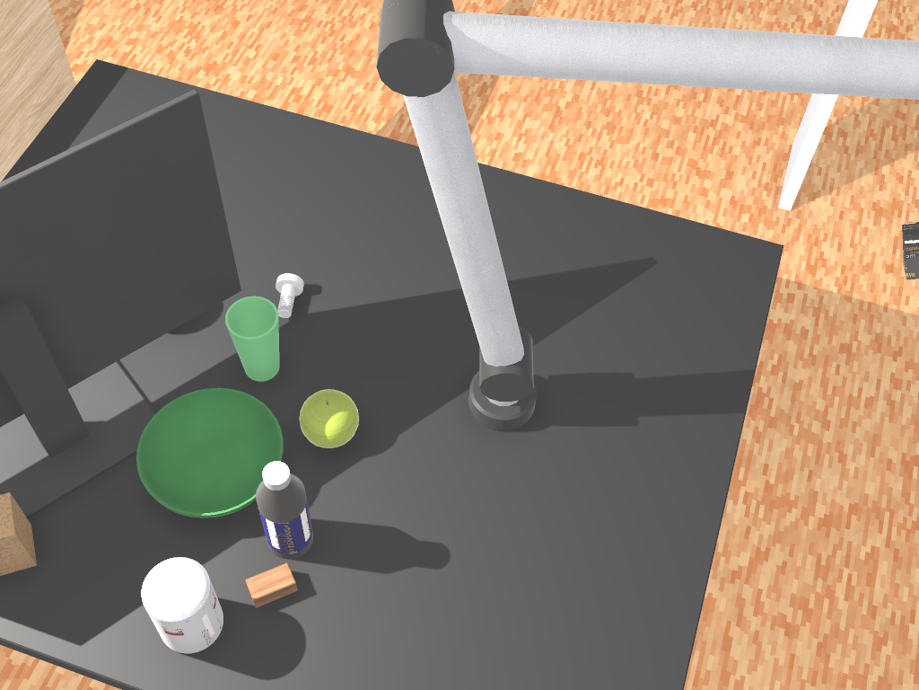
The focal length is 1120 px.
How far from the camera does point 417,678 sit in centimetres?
127.5

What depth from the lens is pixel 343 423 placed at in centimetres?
139.4

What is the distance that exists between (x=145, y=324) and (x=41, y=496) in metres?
0.25

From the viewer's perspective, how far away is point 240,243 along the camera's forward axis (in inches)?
63.99

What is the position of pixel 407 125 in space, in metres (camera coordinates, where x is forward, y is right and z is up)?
(3.052, -0.141, 0.600)

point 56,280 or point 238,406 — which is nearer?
point 56,280

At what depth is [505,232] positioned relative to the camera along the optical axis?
1654mm

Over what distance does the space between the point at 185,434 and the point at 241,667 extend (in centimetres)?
31.5

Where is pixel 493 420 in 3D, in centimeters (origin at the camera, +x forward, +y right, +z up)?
(144.2, 4.3, -9.8)

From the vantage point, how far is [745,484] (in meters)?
2.46

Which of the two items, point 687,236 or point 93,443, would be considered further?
point 687,236

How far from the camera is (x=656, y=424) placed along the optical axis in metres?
1.48

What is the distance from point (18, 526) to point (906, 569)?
5.987ft

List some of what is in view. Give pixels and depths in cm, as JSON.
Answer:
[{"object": "bottle", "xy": [284, 511], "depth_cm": 125.2}, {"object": "bowl", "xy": [208, 452], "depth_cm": 142.6}]

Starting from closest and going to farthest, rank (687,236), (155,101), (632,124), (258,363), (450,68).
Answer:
(450,68), (258,363), (687,236), (155,101), (632,124)

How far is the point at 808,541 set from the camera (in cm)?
238.9

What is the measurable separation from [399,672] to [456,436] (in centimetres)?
31.8

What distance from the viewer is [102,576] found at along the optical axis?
52.46 inches
